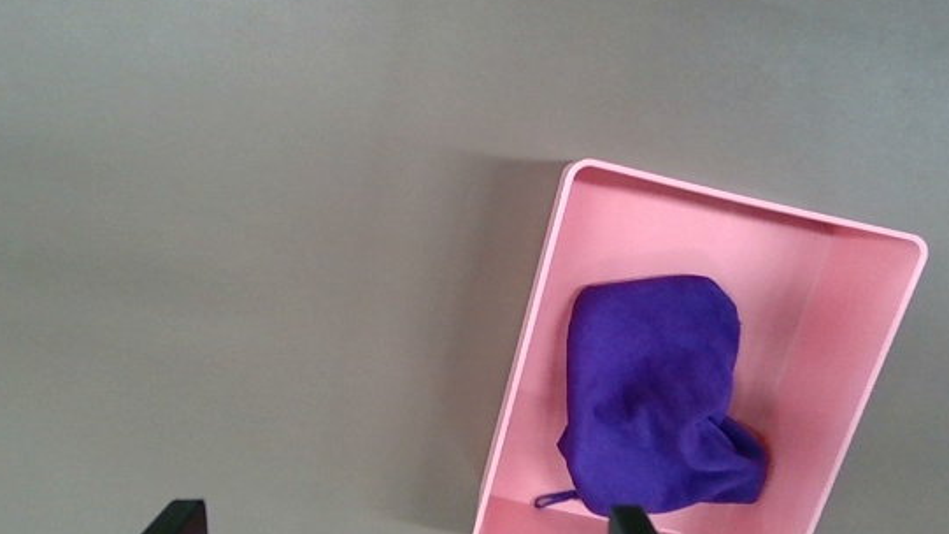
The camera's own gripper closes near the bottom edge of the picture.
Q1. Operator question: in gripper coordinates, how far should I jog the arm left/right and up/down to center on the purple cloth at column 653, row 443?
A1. 172 mm to the right and 126 mm down

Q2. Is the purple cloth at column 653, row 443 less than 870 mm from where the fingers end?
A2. Yes

